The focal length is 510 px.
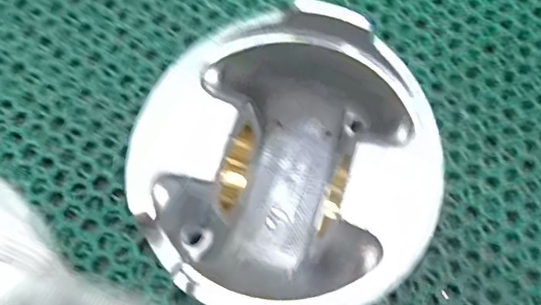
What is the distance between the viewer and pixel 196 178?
18.3 centimetres

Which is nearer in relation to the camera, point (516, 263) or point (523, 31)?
point (516, 263)

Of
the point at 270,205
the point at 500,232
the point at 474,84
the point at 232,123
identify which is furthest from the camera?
the point at 474,84

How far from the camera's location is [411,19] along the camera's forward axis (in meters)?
0.302

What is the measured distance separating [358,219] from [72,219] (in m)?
0.159

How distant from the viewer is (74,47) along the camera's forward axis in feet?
0.967

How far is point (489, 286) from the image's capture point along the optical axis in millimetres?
250

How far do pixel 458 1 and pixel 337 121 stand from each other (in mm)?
136

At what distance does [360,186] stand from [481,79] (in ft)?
0.494

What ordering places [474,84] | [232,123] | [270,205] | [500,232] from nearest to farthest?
[232,123], [270,205], [500,232], [474,84]

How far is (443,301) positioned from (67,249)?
190mm

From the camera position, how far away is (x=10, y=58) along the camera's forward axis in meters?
0.291

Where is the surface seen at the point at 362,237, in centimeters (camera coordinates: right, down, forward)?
(3.2, 3.0, 17.6)

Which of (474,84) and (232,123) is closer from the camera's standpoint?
(232,123)

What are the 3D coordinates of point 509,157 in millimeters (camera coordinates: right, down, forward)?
(131, 3, 272)

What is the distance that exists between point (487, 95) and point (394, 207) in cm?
14.5

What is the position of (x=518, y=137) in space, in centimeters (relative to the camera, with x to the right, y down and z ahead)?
(13.7, -0.8, 27.6)

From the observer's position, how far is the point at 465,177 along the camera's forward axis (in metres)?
0.268

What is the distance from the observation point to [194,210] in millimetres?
191

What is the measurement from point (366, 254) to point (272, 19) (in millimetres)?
95

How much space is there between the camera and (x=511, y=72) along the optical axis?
290 millimetres

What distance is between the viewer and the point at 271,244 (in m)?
0.228
